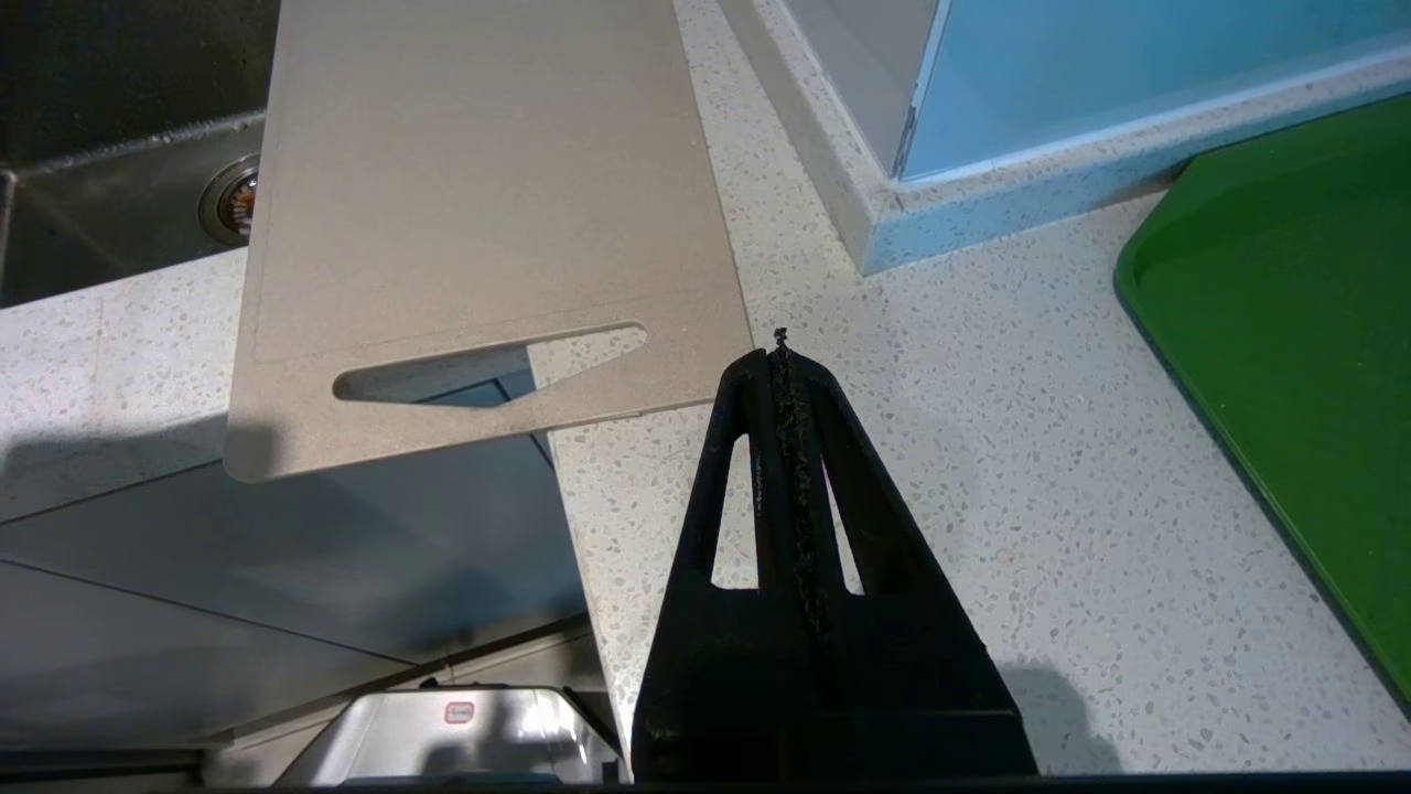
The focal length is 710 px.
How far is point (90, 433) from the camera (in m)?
0.33
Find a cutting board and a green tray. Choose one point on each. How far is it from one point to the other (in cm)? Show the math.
Cutting board: pixel (487, 207), depth ≈ 37.5 cm
Green tray: pixel (1266, 257), depth ≈ 34.7 cm
Offset across the image ≈ 39.4 cm
Depth offset = 37.5 − 34.7 = 2.8 cm
Total distance = √(offset across the image² + depth offset²) = √(39.4² + 2.8²) = 39.5 cm
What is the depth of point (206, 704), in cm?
83.2
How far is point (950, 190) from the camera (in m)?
0.32
